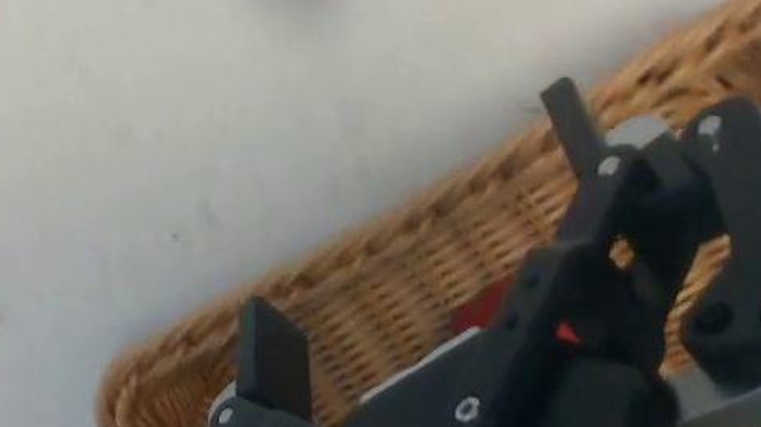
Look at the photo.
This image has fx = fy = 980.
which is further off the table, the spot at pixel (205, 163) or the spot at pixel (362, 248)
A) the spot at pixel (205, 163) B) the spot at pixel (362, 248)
B
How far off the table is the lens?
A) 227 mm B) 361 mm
B
